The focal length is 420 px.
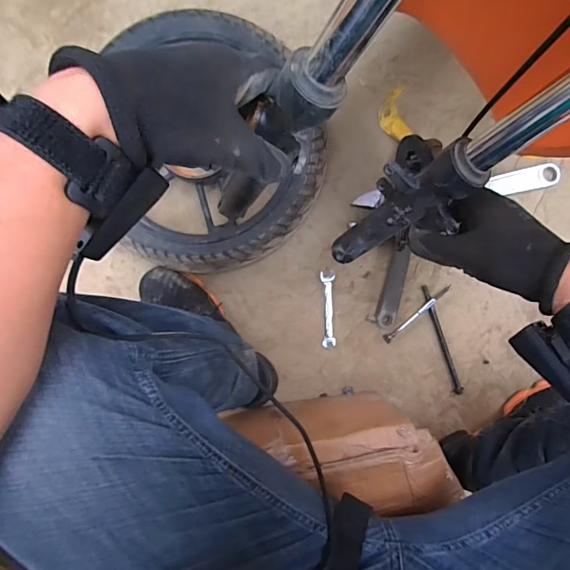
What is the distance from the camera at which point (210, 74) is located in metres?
0.246

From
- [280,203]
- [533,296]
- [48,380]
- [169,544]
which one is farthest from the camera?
[280,203]

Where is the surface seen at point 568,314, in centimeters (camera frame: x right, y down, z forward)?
(20.5, 2.2, 27.9)

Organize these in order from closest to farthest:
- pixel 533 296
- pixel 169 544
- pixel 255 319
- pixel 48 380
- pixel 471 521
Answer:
pixel 48 380 → pixel 169 544 → pixel 533 296 → pixel 471 521 → pixel 255 319

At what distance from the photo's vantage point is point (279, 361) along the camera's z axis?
692mm

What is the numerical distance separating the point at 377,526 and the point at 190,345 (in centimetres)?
27.1

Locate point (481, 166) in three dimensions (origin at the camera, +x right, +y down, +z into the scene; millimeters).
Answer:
(155, -92, 317)

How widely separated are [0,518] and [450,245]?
13.95 inches

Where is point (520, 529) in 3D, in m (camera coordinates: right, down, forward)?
(0.203, 0.211, 0.327)

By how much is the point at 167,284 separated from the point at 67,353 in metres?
0.398

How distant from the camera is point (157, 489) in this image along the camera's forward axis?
274 mm

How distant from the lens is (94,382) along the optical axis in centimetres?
26.0

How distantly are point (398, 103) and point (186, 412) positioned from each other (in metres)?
0.601

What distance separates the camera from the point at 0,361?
194mm

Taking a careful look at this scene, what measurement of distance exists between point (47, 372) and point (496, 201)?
0.341 m

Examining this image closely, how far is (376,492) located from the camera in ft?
1.509

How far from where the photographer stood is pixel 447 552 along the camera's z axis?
0.341 meters

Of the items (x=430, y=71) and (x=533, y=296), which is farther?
(x=430, y=71)

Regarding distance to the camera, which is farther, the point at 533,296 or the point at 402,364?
the point at 402,364

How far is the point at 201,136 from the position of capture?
244 mm

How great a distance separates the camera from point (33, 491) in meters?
0.239

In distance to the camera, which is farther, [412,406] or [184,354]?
[412,406]

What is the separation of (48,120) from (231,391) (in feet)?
1.317
